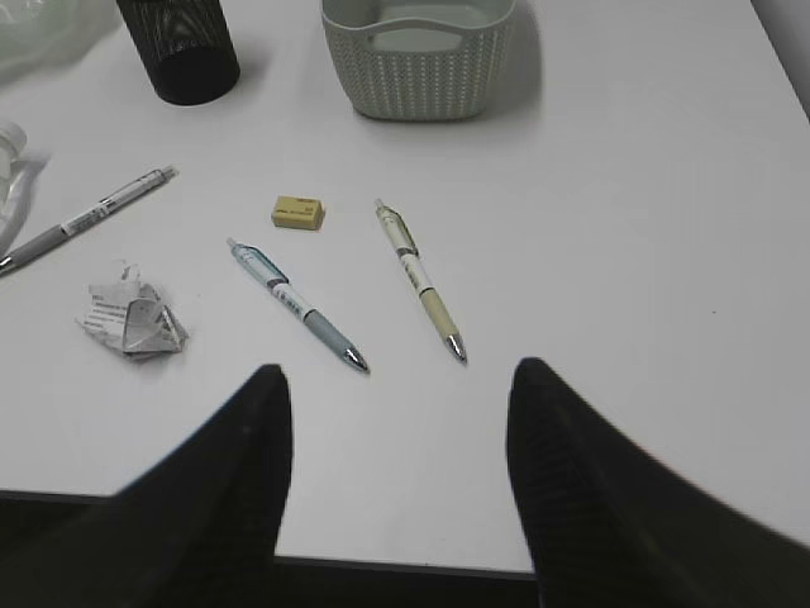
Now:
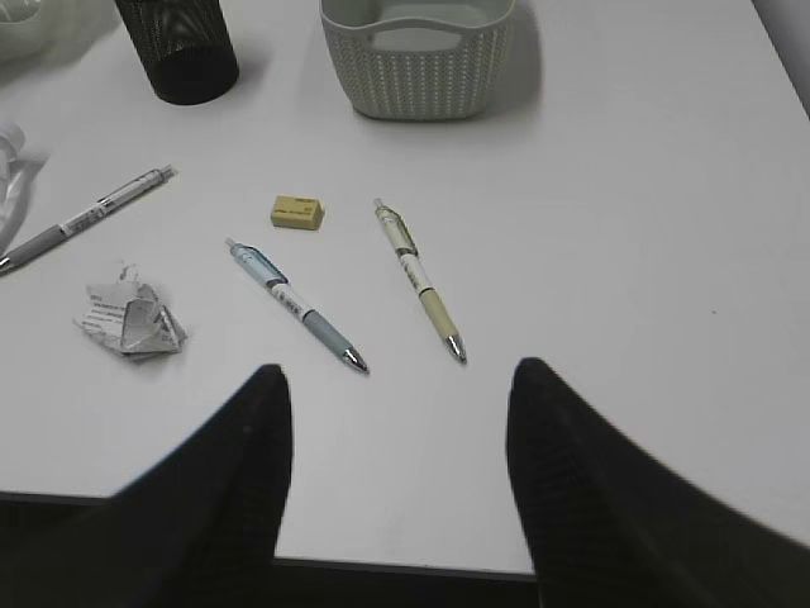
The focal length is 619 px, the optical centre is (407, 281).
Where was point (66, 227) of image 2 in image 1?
[68, 227]
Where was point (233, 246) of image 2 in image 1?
[234, 246]
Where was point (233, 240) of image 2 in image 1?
[234, 240]
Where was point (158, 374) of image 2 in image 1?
[160, 373]
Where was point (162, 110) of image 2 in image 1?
[163, 111]
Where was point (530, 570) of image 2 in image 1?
[530, 569]
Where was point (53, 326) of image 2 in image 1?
[55, 326]
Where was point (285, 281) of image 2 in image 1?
[286, 281]
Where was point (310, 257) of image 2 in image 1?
[311, 257]
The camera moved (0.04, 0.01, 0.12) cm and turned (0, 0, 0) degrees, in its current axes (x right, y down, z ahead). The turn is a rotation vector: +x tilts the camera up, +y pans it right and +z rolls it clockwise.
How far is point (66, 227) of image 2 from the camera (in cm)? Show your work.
Match in image 1: (68, 227)
Lens distortion: small
Without the rotation = (68, 227) rotated by (0, 0, 0) degrees = (68, 227)
Disparity in x = 68 - 66 = 2 px, too small to triangulate
Depth by eye ≈ 44.5 cm
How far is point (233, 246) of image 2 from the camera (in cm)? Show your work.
Match in image 1: (234, 246)
Lens distortion: small
Without the rotation = (234, 246) rotated by (0, 0, 0) degrees = (234, 246)
Disparity in x = 234 - 233 = 1 px, too small to triangulate
Depth by eye ≈ 43.3 cm
